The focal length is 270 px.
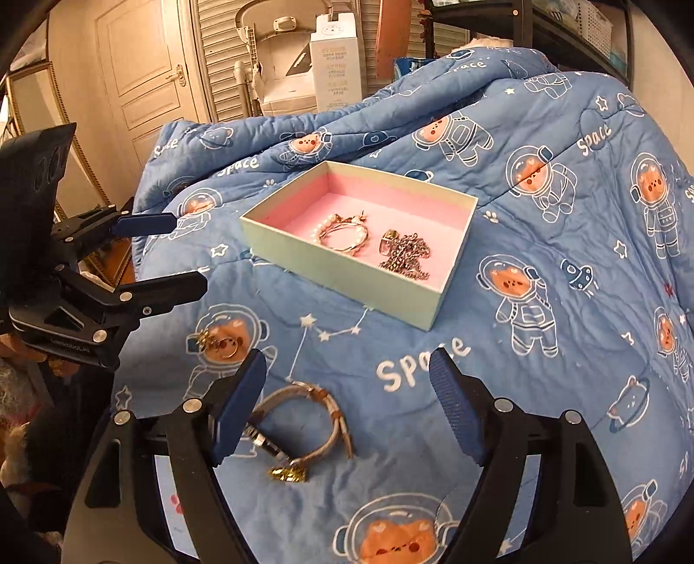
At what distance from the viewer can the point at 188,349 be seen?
0.195 m

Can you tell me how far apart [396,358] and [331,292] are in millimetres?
83

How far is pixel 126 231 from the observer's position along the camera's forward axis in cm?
15.6

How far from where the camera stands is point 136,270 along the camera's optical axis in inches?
15.50

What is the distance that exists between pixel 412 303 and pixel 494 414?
126 mm

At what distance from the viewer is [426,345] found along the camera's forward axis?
194 mm

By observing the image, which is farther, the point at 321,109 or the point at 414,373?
the point at 321,109

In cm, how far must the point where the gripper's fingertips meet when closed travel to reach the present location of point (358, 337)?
7.4

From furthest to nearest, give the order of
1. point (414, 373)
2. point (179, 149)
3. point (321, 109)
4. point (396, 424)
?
point (321, 109)
point (179, 149)
point (414, 373)
point (396, 424)

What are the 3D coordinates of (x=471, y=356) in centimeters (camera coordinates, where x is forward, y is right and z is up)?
(18.2, 9.5, -5.8)

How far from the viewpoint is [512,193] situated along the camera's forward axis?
0.283 m

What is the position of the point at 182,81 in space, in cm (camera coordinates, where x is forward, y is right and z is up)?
(131.3, -124.5, 150.9)

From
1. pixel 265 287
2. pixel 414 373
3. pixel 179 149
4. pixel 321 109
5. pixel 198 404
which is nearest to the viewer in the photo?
pixel 198 404

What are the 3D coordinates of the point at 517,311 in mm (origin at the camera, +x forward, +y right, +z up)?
(203, 153, -28)

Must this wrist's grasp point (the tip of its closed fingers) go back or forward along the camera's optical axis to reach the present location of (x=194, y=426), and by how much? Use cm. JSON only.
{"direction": "back", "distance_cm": 6.8}

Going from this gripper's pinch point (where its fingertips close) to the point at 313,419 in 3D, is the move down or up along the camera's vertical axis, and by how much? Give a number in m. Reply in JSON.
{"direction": "down", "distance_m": 0.057}

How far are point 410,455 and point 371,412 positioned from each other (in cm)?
4.0

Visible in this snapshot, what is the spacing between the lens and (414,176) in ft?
1.174

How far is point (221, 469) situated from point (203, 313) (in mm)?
140

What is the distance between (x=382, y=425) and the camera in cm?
15.5

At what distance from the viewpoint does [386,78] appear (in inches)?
26.83

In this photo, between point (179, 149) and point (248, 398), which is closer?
point (248, 398)

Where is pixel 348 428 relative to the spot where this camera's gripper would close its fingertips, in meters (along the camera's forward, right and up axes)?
(0.026, 0.000, -0.060)

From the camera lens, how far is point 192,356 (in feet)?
0.627

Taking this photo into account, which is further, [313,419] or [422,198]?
[422,198]

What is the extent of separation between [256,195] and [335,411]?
310mm

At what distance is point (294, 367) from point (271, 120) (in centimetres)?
39.2
